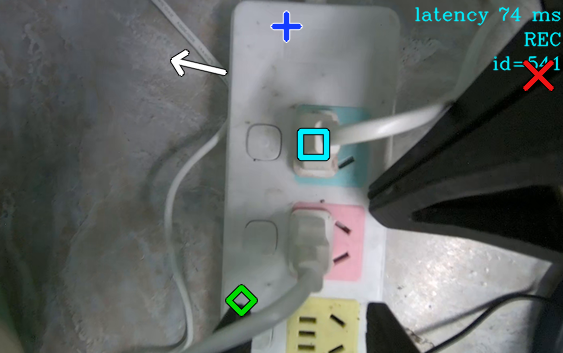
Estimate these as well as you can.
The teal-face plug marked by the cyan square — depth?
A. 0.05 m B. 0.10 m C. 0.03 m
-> B.
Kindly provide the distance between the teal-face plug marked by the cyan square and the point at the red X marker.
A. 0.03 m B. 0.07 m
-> B.
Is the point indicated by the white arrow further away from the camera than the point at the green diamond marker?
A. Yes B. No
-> A.
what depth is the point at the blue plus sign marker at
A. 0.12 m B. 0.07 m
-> A.
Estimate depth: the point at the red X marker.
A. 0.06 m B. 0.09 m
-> A.
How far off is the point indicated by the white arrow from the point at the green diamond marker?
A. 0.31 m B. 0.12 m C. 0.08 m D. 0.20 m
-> B.
